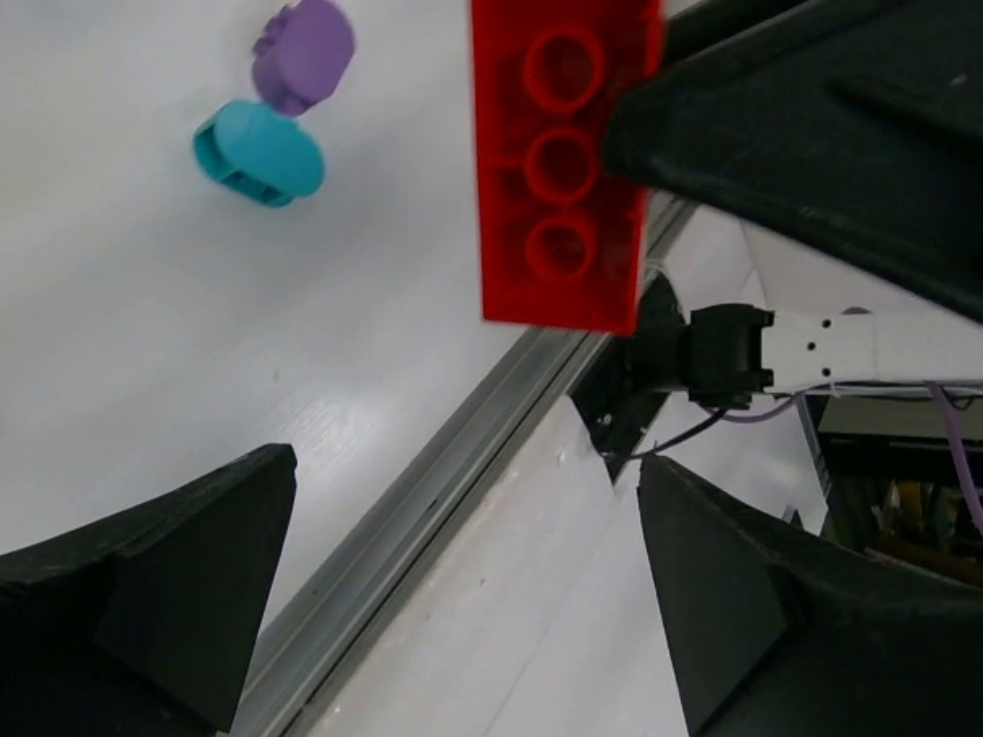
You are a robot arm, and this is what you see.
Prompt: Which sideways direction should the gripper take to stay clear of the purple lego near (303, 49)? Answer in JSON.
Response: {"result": "right"}

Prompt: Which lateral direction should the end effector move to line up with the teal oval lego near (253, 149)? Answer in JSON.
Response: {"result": "left"}

